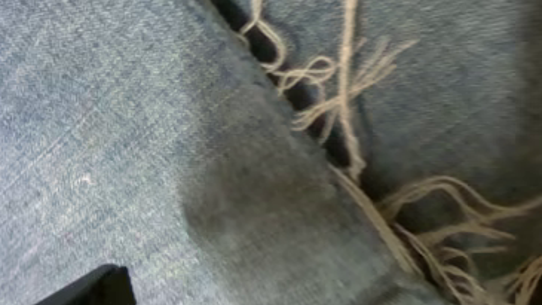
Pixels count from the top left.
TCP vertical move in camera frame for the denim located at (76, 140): Up
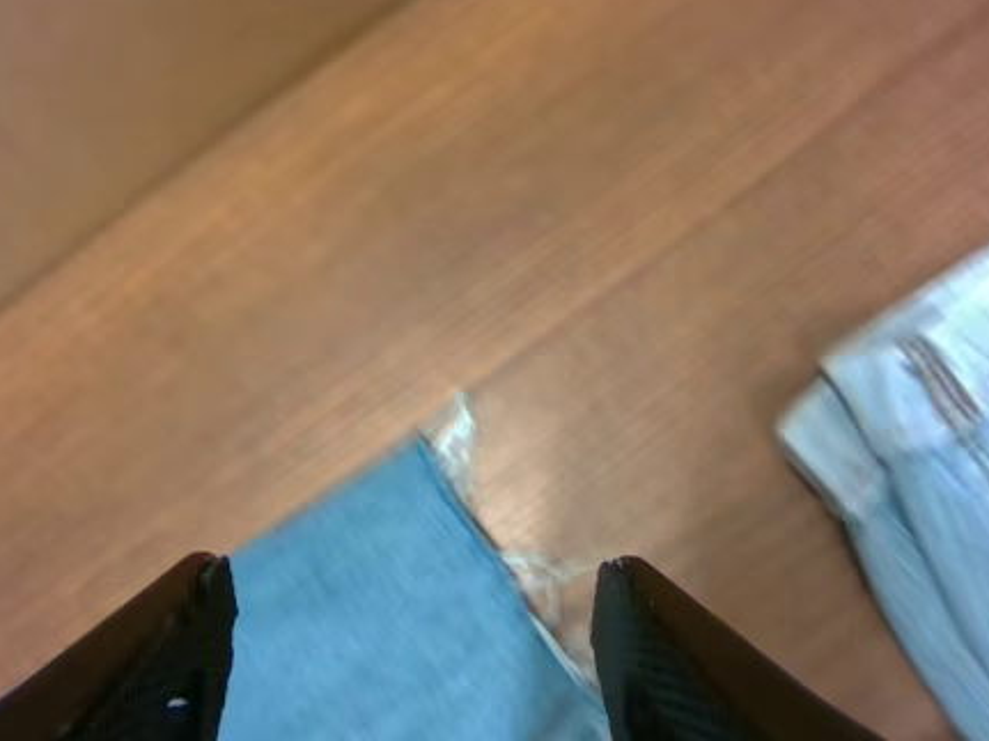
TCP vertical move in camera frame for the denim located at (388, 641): Down
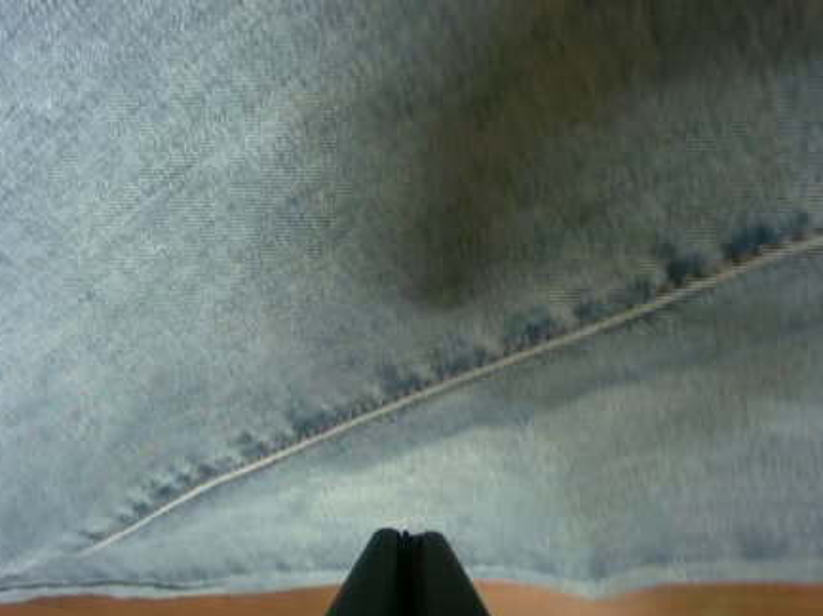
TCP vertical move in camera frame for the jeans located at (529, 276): Up
